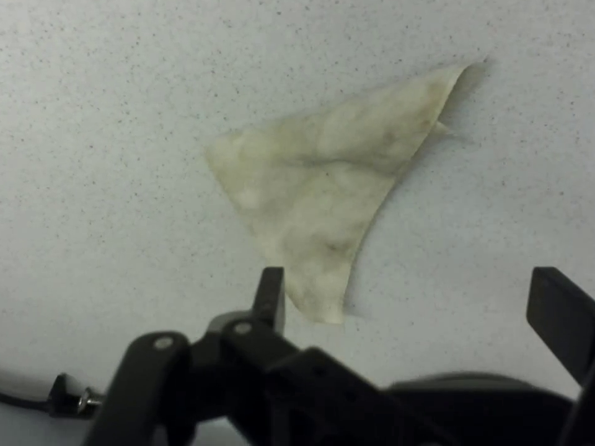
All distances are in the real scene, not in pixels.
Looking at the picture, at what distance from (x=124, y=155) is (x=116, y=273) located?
5.24 inches

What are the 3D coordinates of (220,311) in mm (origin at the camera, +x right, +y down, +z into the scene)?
(-79, 91, 473)

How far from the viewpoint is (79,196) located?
1.345 ft

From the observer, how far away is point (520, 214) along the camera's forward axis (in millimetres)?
371

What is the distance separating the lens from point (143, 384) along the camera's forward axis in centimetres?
9.5

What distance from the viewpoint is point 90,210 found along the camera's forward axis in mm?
417

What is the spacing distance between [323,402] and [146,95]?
32.2cm

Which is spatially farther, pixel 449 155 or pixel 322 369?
pixel 449 155

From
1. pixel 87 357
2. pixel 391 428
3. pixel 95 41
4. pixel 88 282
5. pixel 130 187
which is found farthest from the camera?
pixel 87 357

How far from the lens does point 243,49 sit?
12.81 inches

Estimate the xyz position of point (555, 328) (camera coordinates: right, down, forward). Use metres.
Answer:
(0.080, 0.033, 0.138)

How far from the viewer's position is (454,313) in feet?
1.428

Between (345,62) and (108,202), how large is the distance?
240 millimetres

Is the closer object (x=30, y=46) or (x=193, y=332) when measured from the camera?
(x=30, y=46)

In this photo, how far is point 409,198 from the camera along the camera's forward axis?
375 mm

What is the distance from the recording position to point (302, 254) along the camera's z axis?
0.412 metres

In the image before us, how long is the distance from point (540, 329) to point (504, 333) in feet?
1.076

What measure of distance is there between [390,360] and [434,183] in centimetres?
21.3

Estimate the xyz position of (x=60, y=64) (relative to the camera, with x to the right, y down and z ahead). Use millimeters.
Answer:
(-176, -118, 346)

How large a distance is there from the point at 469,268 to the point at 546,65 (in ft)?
0.592

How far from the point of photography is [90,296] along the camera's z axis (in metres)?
0.477

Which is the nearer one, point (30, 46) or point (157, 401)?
point (157, 401)

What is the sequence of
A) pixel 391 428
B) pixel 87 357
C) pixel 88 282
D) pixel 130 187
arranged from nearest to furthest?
pixel 391 428 → pixel 130 187 → pixel 88 282 → pixel 87 357
